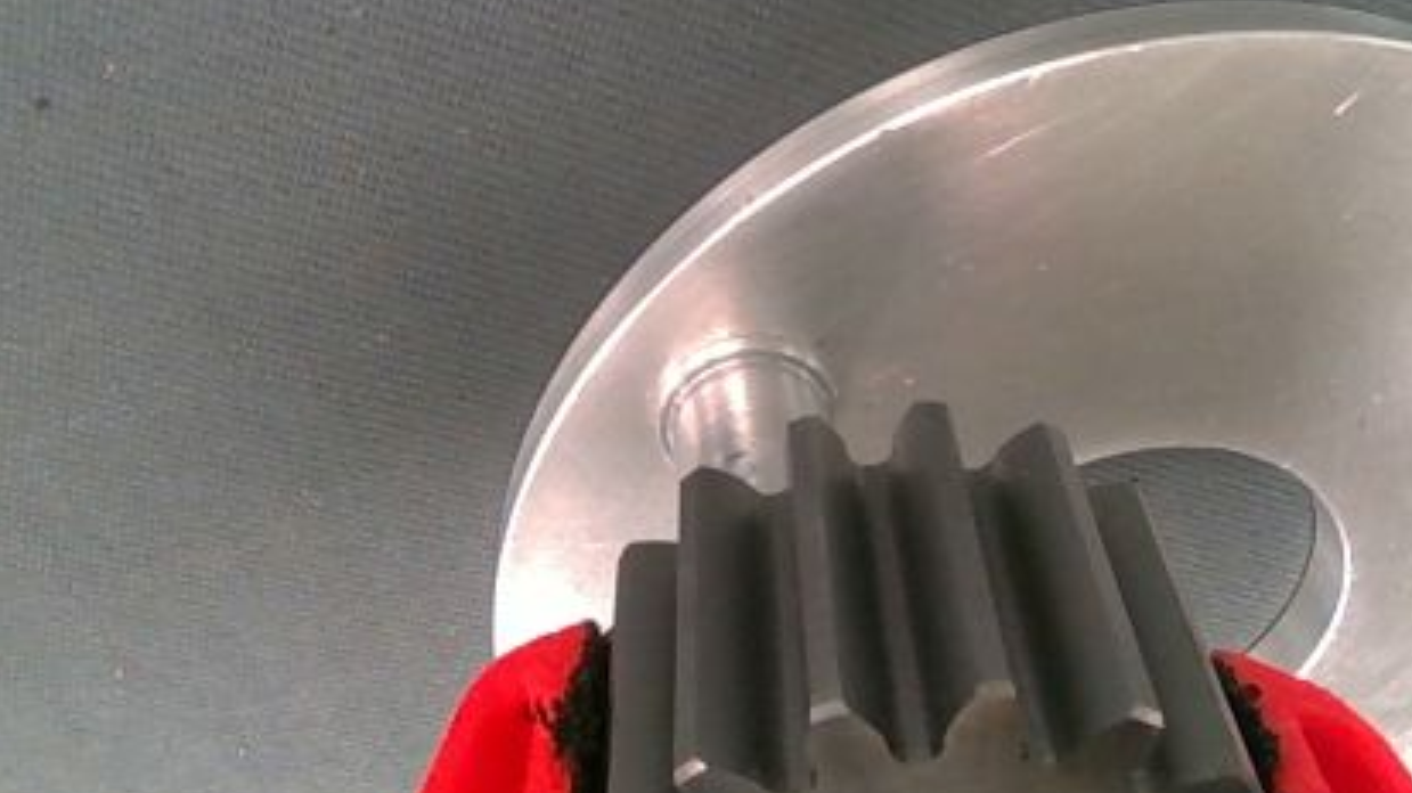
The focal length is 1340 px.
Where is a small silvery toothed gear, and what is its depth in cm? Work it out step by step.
Location: (935, 787)
Opposite edges: (613, 745), (1239, 745)
Size in pixels = 1239 - 613 = 626 px
Actual size ≈ 3.6 cm
Distance from the camera = focal length · actual size / size in pixels = 1340 · 3.6 / 626 = 7.7 cm
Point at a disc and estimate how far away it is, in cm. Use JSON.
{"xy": [1307, 240], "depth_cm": 12.0}
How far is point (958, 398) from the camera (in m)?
0.126
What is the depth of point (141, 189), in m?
0.111
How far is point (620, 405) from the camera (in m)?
0.121
